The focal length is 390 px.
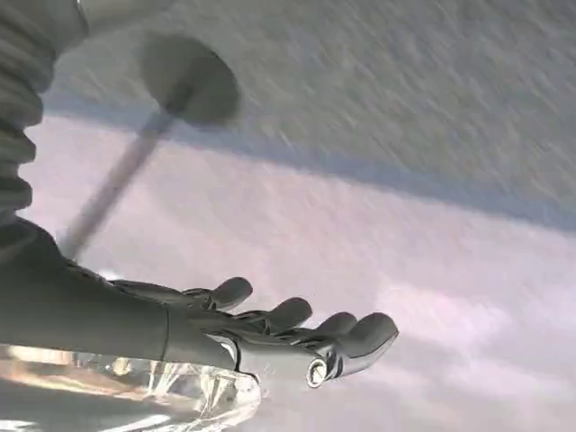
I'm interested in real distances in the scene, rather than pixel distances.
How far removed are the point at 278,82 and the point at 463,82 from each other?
443 millimetres

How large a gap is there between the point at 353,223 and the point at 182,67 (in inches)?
29.40

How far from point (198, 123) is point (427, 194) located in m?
0.731

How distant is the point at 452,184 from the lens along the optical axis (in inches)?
44.15

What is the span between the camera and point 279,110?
3.506 feet

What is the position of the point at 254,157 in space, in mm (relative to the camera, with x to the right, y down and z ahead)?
(-107, -188, 1243)

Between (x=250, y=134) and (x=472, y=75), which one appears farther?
(x=250, y=134)

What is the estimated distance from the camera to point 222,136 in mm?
1202

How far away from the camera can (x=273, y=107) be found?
1067 mm

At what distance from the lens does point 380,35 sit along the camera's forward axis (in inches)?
32.94

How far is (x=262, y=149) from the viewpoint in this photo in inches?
47.43

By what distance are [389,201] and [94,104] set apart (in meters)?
0.985

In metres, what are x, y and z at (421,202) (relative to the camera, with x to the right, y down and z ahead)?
(0.418, -0.044, 1.209)

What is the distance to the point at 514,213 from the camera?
1.152 metres

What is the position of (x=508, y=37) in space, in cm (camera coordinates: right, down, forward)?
(44.4, -36.1, 77.3)

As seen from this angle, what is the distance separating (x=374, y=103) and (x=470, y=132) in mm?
251

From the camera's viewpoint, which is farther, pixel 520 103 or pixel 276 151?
pixel 276 151

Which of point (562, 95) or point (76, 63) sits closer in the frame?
point (562, 95)

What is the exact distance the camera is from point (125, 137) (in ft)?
4.340

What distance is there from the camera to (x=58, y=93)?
4.061ft

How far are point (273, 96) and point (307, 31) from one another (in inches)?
8.36
